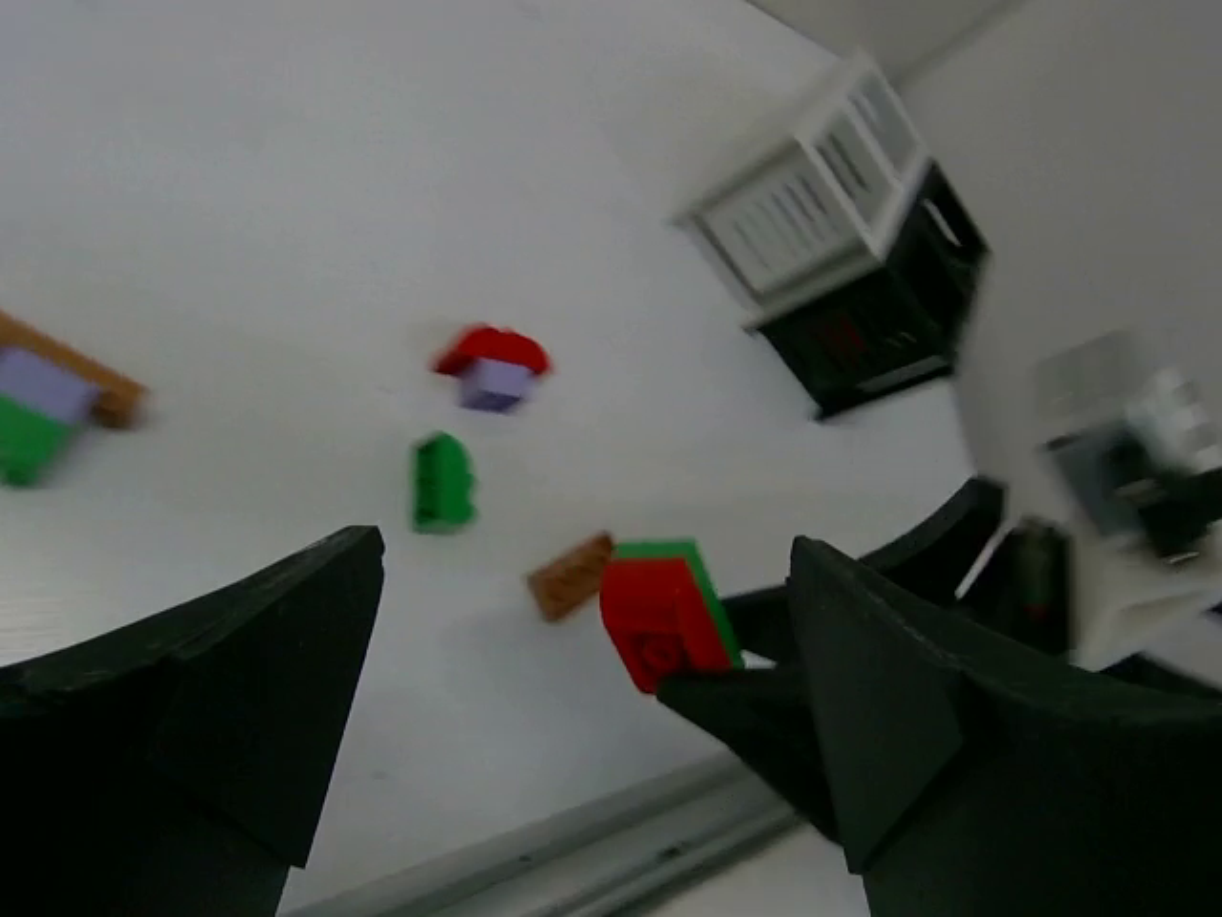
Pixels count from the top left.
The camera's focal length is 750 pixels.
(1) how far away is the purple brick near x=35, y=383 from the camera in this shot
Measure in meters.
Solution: approximately 0.279 m
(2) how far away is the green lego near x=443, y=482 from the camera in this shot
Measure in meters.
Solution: approximately 0.380 m
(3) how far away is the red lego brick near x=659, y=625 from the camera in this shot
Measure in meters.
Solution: approximately 0.253 m
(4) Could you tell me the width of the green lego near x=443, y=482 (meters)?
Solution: approximately 0.033 m
